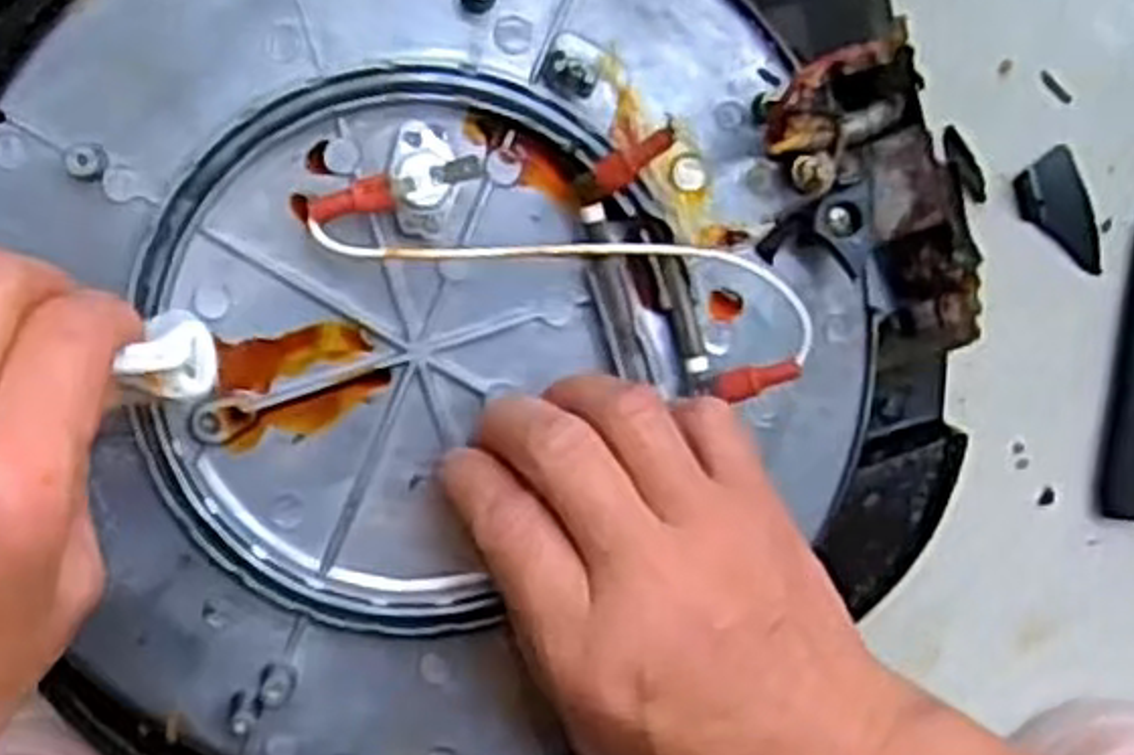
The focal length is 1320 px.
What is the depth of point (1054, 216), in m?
0.442
